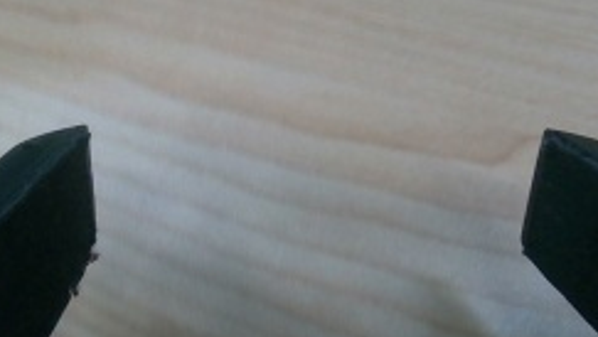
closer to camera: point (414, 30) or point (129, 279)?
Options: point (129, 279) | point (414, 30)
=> point (129, 279)
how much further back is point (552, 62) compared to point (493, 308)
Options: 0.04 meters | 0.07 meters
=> 0.04 meters
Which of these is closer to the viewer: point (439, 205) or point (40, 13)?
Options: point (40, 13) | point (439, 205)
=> point (439, 205)
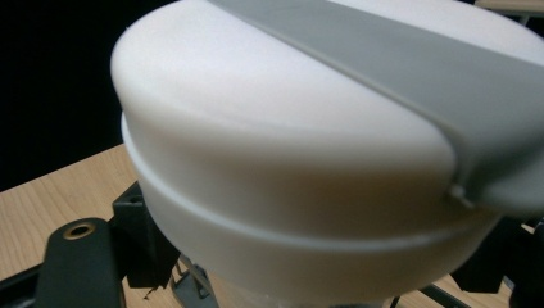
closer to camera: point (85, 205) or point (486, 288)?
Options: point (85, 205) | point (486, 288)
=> point (486, 288)
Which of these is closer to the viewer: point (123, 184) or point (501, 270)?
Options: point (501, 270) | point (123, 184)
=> point (501, 270)
